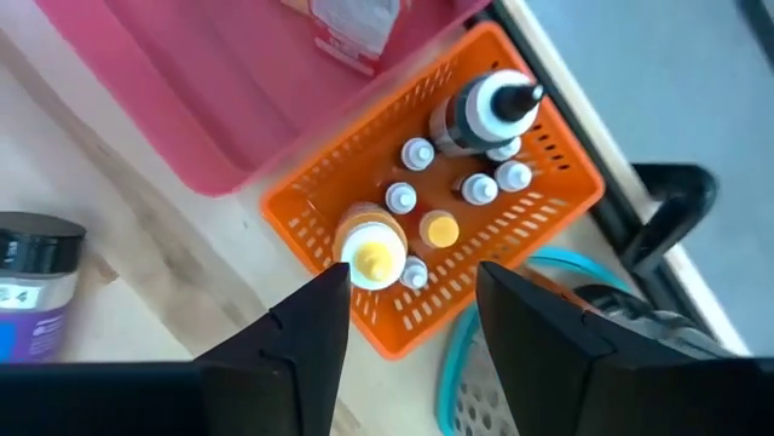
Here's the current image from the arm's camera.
### For the orange basket @ (550, 200) to come late in a sideways sweep across the picture, which side should the sweep start on, right or left?
[A] left [B] right
[A] left

### Which side of the photo, bottom or top, should a crop start from so that the yellow bottle @ (373, 247) disappears before the dark-bodied bottle @ (478, 110)?
[A] top [B] bottom
[B] bottom

